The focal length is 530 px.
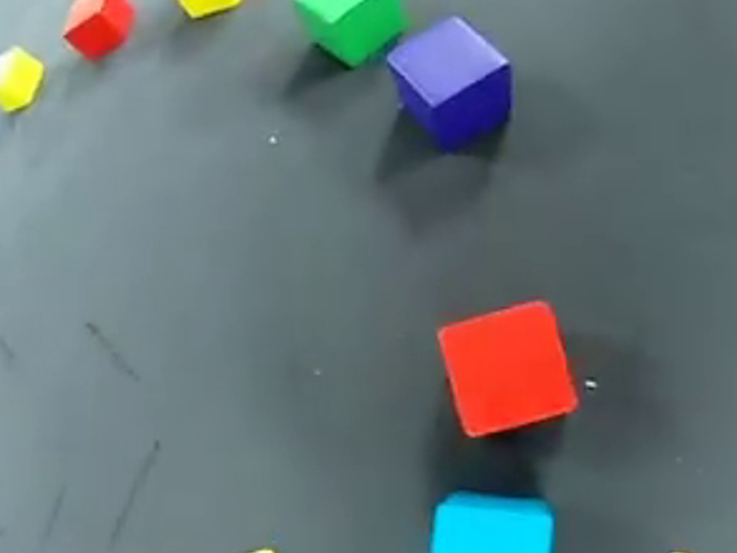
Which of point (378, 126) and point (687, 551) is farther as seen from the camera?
point (378, 126)

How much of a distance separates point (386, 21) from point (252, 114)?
67 millimetres

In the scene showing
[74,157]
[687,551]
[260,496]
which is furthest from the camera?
[74,157]

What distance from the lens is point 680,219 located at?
0.507 ft

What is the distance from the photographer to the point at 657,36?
6.97 inches

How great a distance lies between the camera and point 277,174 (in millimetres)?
205

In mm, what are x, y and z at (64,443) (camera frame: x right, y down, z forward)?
(-143, 68, 206)

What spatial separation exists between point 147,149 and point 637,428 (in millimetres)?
237

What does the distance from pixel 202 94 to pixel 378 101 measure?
0.297 ft

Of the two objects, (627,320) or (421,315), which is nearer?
(627,320)

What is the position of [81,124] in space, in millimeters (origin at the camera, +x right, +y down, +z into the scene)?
(-165, -91, 262)

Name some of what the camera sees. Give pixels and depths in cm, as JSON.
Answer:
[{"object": "red cube", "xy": [511, 370], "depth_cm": 12.9}]

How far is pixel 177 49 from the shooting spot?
9.94 inches

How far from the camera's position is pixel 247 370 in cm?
18.5

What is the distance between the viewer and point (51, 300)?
23.0 cm

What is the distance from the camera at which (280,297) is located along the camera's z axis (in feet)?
0.62

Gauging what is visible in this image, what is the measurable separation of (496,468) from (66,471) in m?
0.19

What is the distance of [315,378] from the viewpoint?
0.18 metres
